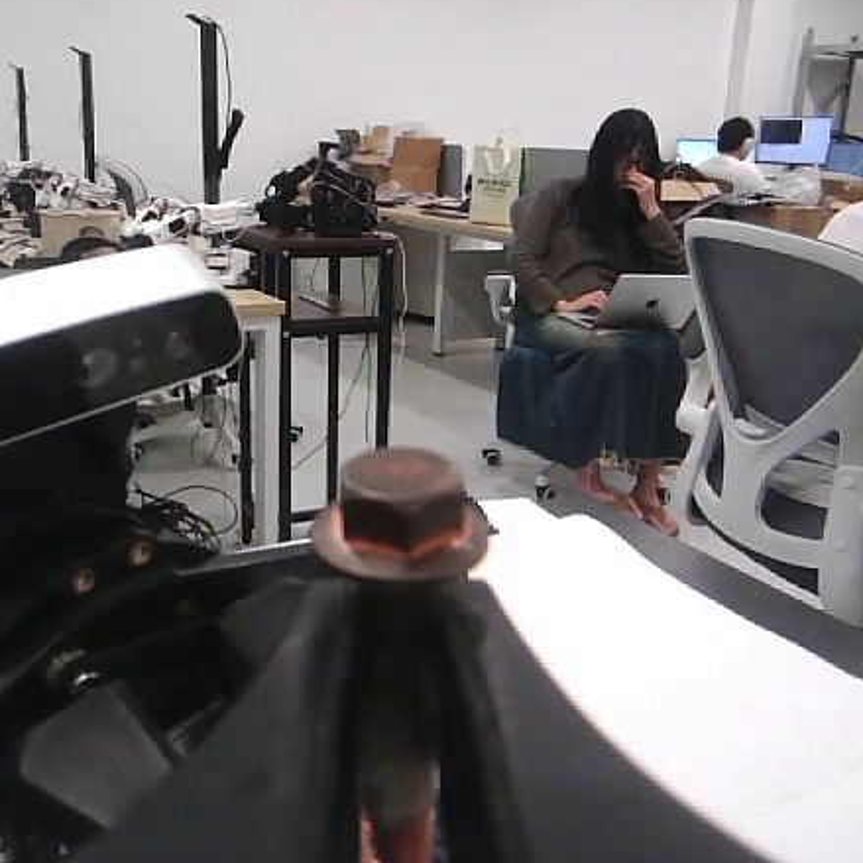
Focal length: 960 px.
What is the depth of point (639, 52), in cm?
604.0
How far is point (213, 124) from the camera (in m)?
2.26
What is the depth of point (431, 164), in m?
5.62
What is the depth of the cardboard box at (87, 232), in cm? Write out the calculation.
Actual size: about 15.2 cm
Edge pixels: (42, 232), (118, 232)
Size in the image = 118 - 42 = 76 px
Distance = focal length * actual size / size in the image = 960 * 15.2 / 76 = 192.0 cm
